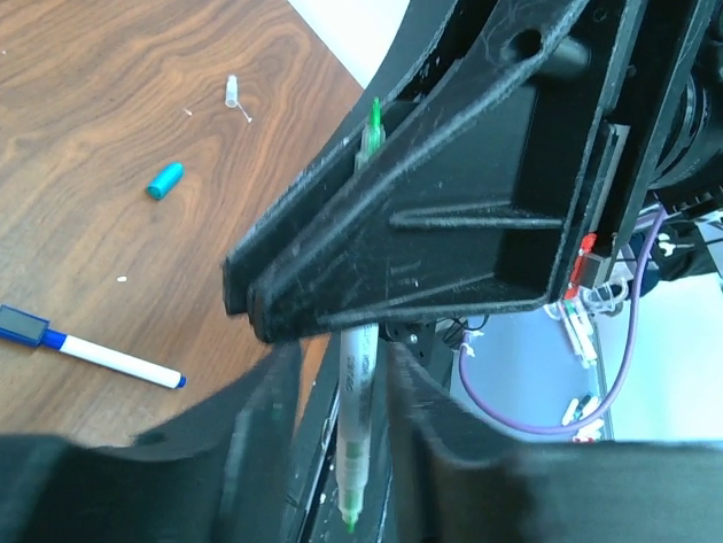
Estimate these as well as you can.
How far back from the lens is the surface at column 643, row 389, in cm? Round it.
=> 219 centimeters from the camera.
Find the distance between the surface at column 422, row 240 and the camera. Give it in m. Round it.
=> The surface at column 422, row 240 sits about 0.11 meters away.
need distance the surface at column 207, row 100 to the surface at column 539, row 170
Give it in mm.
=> About 354 millimeters.
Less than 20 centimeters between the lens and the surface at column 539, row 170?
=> Yes.
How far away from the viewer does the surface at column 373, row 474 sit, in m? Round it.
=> The surface at column 373, row 474 sits about 0.37 meters away.
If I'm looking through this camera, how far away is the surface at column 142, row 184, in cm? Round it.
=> About 32 centimeters.
